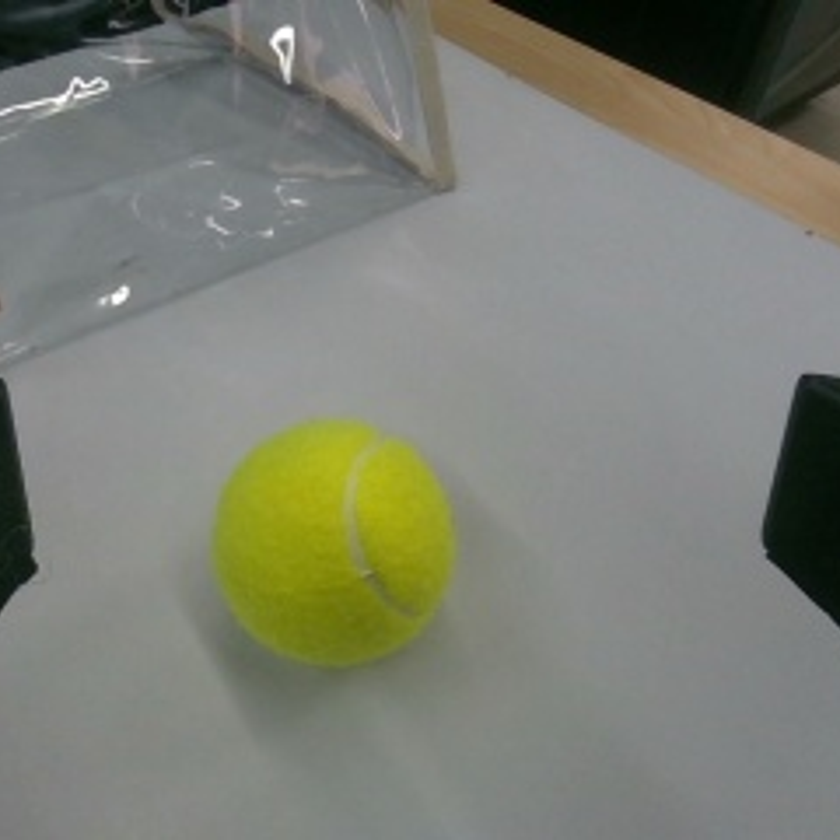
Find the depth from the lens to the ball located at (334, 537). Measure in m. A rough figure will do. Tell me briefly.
Roughly 0.18 metres from the viewpoint.

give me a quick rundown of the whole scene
A yellow-green tennis ball sits on a light grey surface, between two dark gripper fingers at the left and right edges. A clear, shiny container is at the top left, and a light wood edge runs along the top right. The area beyond the edge is mostly dark.

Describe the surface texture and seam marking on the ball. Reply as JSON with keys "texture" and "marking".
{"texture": "fuzzy felt", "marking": "curved whitish seam line"}

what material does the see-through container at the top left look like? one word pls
Plastic

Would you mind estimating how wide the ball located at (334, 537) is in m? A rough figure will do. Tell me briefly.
Close to 0.06 metres.

